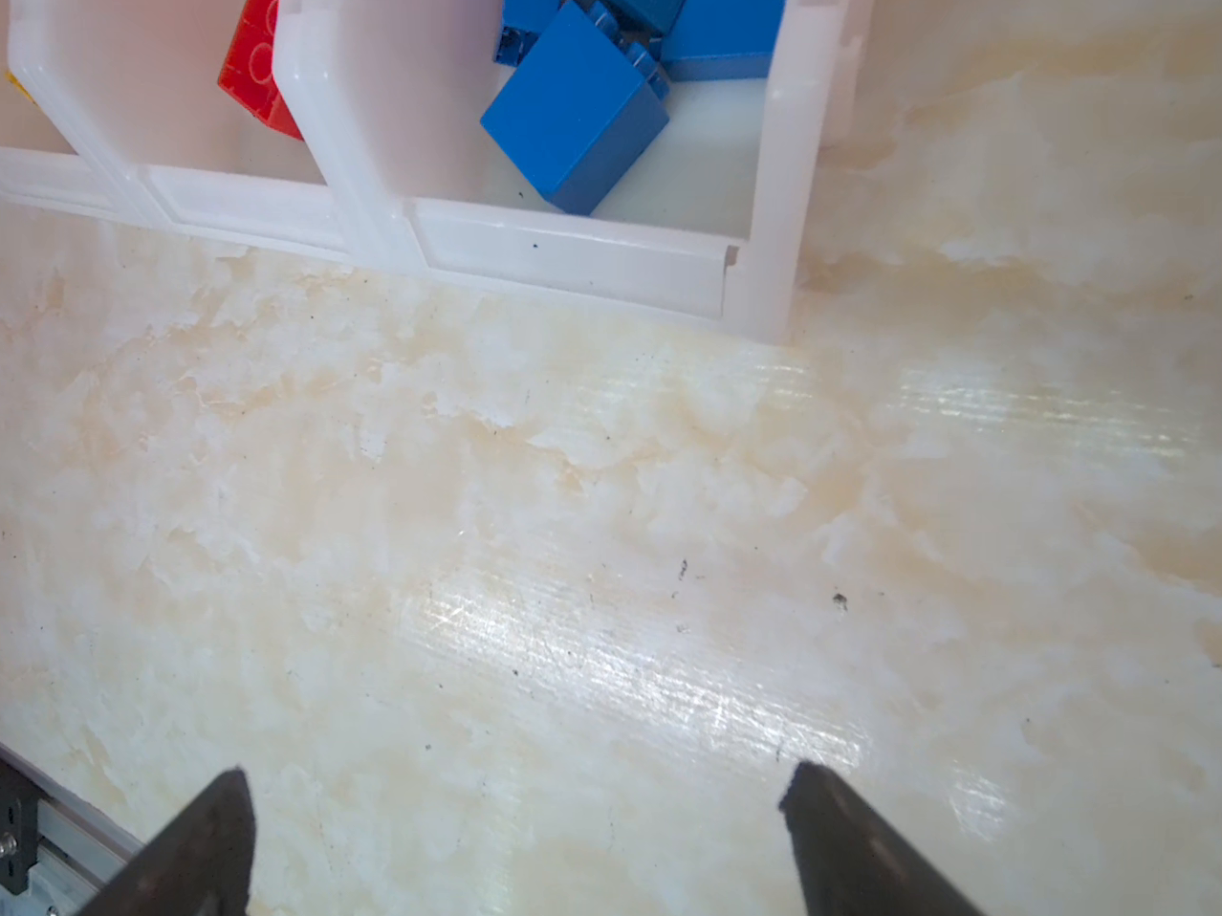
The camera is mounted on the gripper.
Side to side, the width of the blue lego @ <572, 119> is about 1.6 inches.
